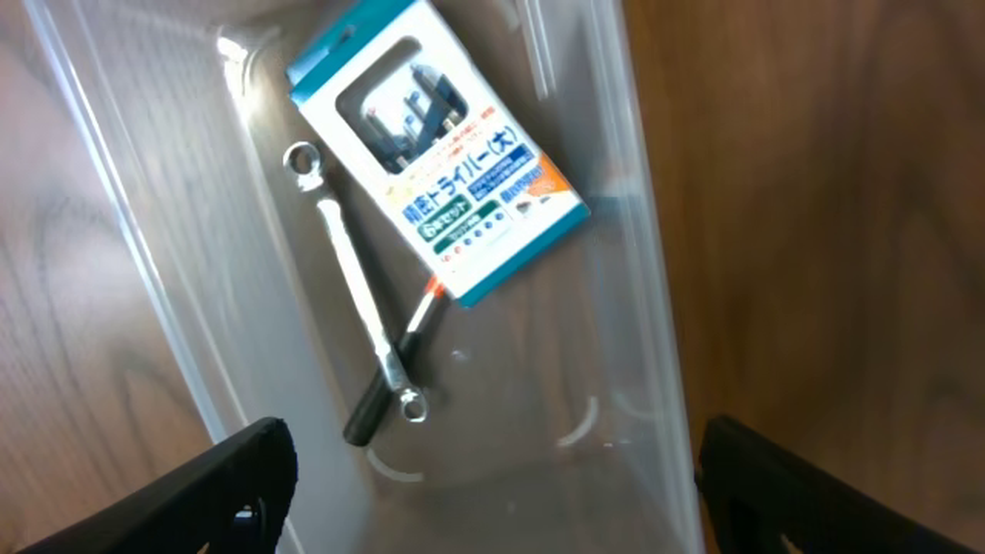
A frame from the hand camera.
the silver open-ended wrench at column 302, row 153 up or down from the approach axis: up
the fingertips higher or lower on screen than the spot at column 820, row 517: higher
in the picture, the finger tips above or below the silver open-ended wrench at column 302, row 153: below
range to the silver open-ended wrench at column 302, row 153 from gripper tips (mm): 221
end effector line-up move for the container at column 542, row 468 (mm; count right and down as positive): (34, 177)
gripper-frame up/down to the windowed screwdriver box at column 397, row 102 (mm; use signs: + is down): -48
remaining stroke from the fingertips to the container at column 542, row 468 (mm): 170
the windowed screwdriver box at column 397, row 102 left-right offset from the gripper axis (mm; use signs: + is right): -42
